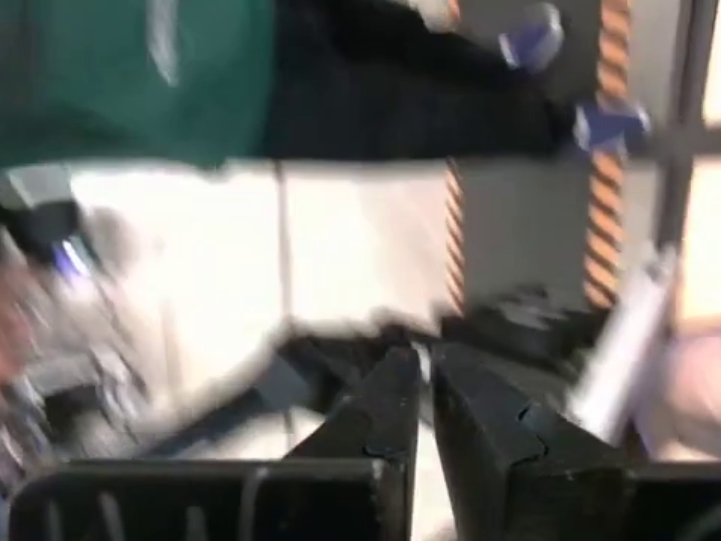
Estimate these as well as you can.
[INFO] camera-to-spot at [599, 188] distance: 13.6 inches
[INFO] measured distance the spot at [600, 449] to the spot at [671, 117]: 12.3 inches
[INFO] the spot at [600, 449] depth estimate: 2.3 inches
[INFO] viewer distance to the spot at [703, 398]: 12.1 inches
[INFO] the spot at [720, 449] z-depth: 12.0 inches
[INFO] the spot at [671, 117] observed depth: 11.7 inches
